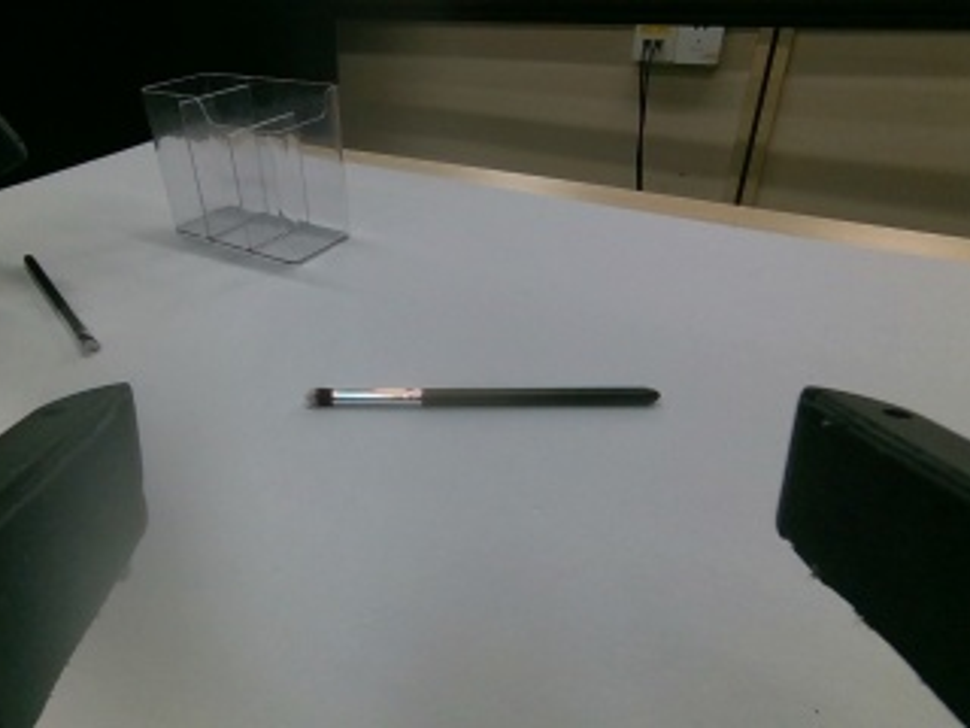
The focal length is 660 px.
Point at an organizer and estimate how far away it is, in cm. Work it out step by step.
Position in the image: (265, 113)
Opposite edges: (238, 76), (255, 252)
Size in the image = sqrt((255 - 238)^2 + (252 - 76)^2) = 177 px
Physical size: about 12.4 cm
Depth = focal length * physical size / size in the image = 660 * 12.4 / 177 = 46.2 cm
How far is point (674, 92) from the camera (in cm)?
139.6
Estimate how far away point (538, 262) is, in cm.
40.8
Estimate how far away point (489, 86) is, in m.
1.59
